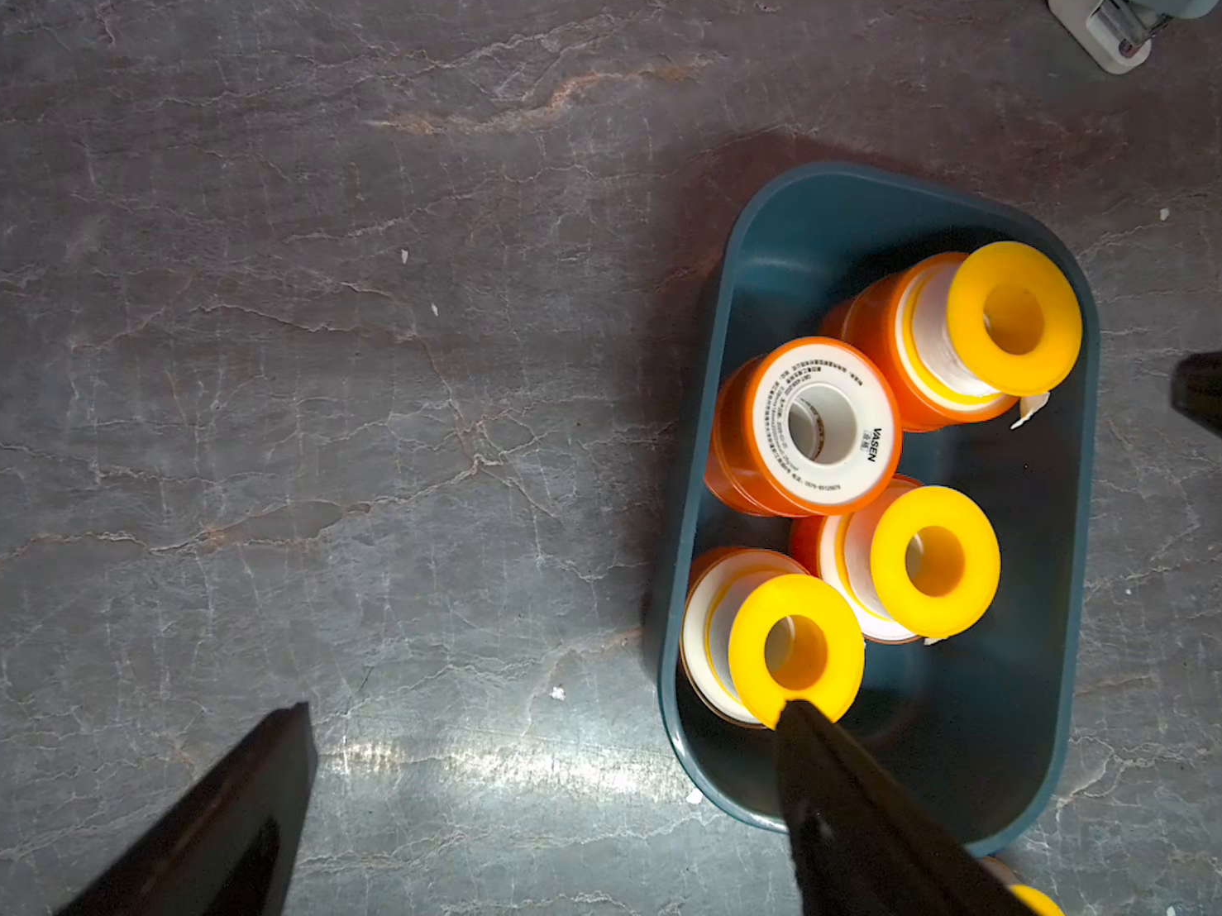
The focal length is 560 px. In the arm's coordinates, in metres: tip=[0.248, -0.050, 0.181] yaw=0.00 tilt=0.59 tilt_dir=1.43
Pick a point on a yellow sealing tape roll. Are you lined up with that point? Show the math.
Yellow sealing tape roll: pixel (935, 541)
Going straight down, the gripper lands at: (506, 574)
Offset right in the picture ~ 0.183 m
Offset up in the picture ~ 0.016 m
Picture right, in the arm's axes = (cos(yaw), sin(yaw)) = (cos(0.00), sin(0.00)) = (1.000, 0.000)
Picture up, in the arm's axes = (-sin(yaw), cos(yaw)) = (0.000, 1.000)
Move = offset right * picture right + offset up * picture up = 0.183 * (1.000, 0.000) + 0.016 * (0.000, 1.000) = (0.183, 0.016) m
Goal = tip + move = (0.248, -0.050) + (0.183, 0.016) = (0.431, -0.034) m
Length of the move = sqrt(0.183**2 + 0.016**2) = 0.184 m
Lined up (within 0.02 m)? 0.184 >= 0.02, so no
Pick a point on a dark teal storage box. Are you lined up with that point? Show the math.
Dark teal storage box: pixel (957, 714)
Going straight down, the gripper lands at: (506, 574)
Offset right in the picture ~ 0.203 m
Offset up in the picture ~ -0.058 m
Picture right, in the arm's axes = (cos(yaw), sin(yaw)) = (cos(0.00), sin(0.00)) = (1.000, 0.000)
Picture up, in the arm's axes = (-sin(yaw), cos(yaw)) = (0.000, 1.000)
Move = offset right * picture right + offset up * picture up = 0.203 * (1.000, 0.000) + (-0.058) * (0.000, 1.000) = (0.203, -0.058) m
Goal = tip + move = (0.248, -0.050) + (0.203, -0.058) = (0.451, -0.108) m
Length of the move = sqrt(0.203**2 + (-0.058)**2) = 0.211 m
Lined up (within 0.02 m)? 0.211 >= 0.02, so no
